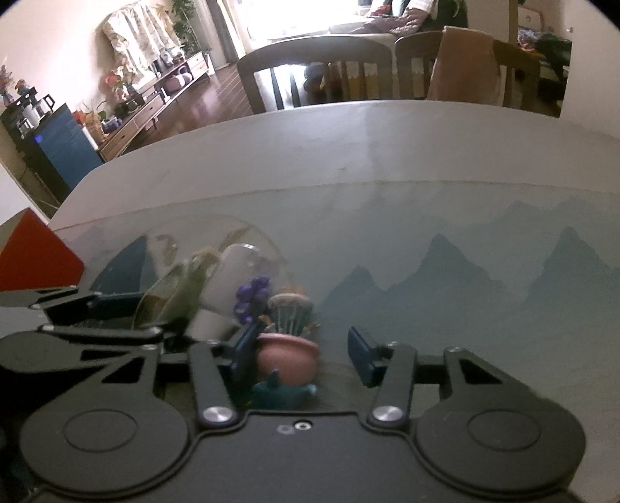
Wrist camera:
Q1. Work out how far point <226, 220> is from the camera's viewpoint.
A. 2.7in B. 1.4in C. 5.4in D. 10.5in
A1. D.

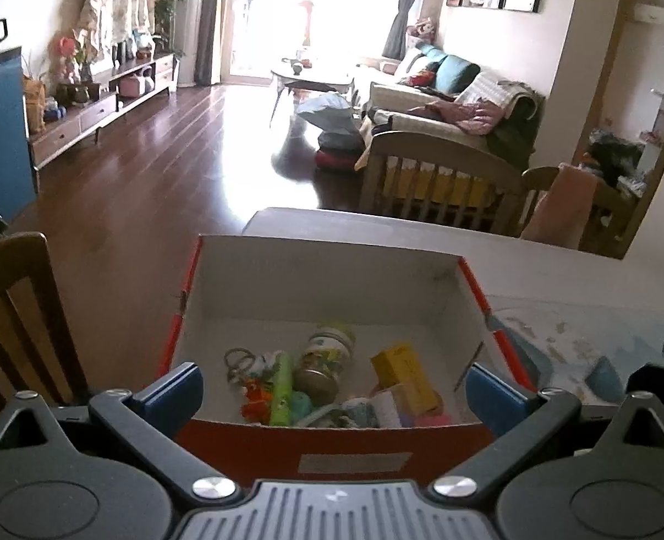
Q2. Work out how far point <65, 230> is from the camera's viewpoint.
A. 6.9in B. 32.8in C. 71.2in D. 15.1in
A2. C.

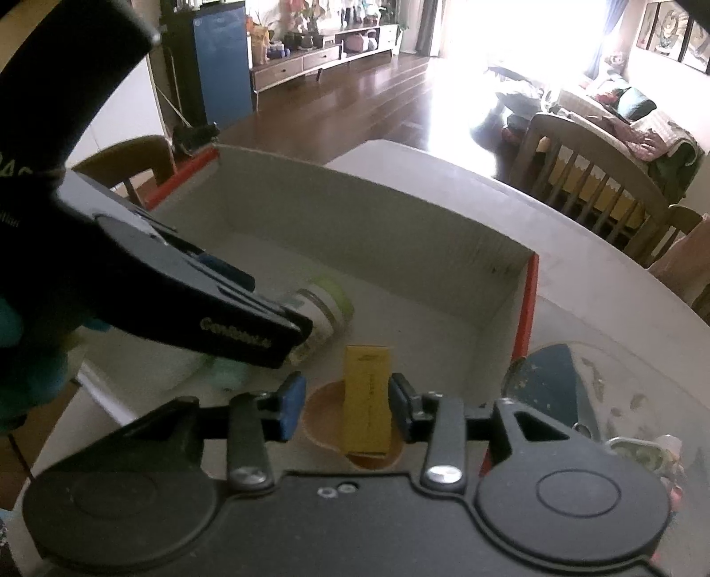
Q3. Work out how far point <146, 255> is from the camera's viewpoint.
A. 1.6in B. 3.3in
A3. B.

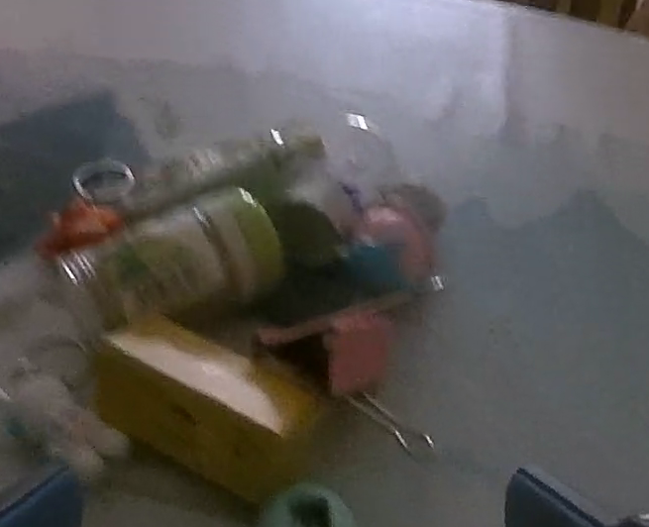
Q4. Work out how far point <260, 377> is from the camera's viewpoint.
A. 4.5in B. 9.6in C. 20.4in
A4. B.

